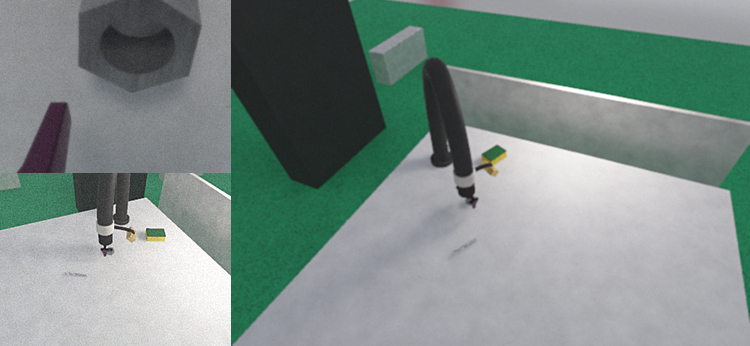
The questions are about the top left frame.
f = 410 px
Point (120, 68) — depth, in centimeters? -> Point (120, 68) sits about 11.9 centimeters away.
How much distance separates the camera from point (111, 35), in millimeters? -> I'd estimate 125 millimeters.
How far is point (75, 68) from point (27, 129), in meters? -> About 0.041 meters, straight-line.
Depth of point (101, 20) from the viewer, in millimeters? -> Somewhere near 106 millimeters.
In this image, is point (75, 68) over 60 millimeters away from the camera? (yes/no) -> Yes.
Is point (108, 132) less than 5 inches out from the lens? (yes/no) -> No.
